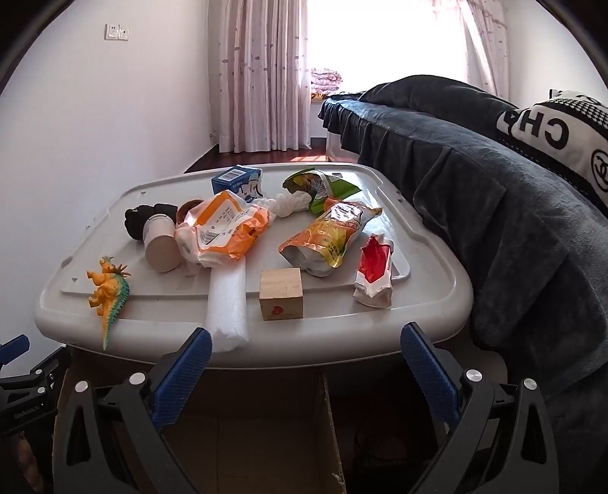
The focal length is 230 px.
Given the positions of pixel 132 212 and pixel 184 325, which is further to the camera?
pixel 132 212

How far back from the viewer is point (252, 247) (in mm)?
286

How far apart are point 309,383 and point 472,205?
1.014 ft

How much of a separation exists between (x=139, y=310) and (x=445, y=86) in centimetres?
84.0

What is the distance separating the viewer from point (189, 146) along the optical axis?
4.335ft

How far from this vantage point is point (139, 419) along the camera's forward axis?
42 millimetres

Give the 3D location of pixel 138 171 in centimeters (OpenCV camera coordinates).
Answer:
(-77.3, -42.6, 80.5)

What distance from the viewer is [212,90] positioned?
1.460m

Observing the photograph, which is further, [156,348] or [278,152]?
[278,152]

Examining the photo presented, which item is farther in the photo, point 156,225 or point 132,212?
point 132,212

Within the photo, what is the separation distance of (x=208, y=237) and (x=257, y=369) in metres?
0.143

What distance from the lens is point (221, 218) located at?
27.9 centimetres

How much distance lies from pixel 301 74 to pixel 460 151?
1.871 meters

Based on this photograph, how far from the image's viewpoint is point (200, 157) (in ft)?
5.066

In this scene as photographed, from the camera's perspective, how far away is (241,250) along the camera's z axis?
231 millimetres

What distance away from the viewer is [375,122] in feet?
1.652

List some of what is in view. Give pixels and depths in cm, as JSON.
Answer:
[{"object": "bed", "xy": [494, 212], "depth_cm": 20.4}]

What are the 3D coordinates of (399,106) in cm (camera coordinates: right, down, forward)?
(31.4, -53.0, 60.9)
